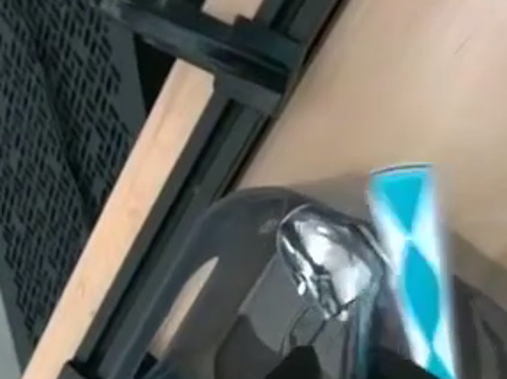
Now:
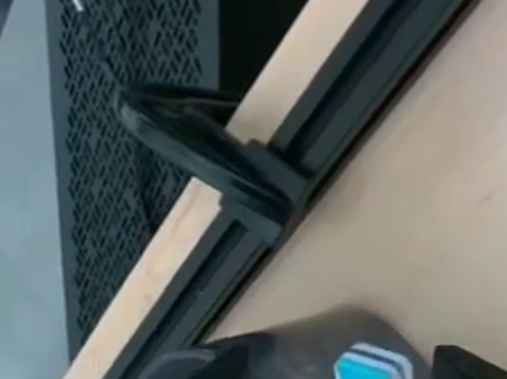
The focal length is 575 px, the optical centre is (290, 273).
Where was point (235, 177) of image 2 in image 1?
[227, 48]
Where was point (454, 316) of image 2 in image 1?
[445, 162]
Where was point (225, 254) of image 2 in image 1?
[219, 142]
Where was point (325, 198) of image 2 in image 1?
[307, 74]
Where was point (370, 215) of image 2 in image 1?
[353, 83]
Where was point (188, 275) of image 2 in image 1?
[183, 171]
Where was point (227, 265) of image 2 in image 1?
[223, 152]
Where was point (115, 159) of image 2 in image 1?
[30, 125]
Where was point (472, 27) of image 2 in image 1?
out of view
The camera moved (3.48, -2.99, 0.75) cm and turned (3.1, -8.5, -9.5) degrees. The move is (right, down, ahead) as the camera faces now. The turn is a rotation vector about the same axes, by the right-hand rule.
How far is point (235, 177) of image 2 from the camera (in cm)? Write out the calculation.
Match in image 1: (227, 48)
Lens distortion: small
With the camera's turn undone = (227, 48) rotated by (-3.1, 8.5, 9.5) degrees = (347, 83)
Parallax in x = 347 − 235 = 112 px
Pixels from centre = 347 − 290 = 57 px
Depth = (focal length × move right − pixels from centre × move ahead) / parallax = (575 × 3.48 − 57 × 0.75) / 112 = (2001 − 42.75) / 112 = 1958.25 / 112 = 17.5 cm
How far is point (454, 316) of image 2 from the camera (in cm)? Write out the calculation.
Match in image 1: (445, 162)
Lens distortion: small
With the camera's turn undone = (445, 162) rotated by (-3.1, 8.5, 9.5) degrees = (554, 224)
Parallax in x = 554 − 454 = 100 px
Pixels from centre = 554 − 290 = 264 px
Depth = (focal length × move right − pixels from centre × move ahead) / parallax = (575 × 3.48 − 264 × 0.75) / 100 = (2001 − 198) / 100 = 1803 / 100 = 18.0 cm
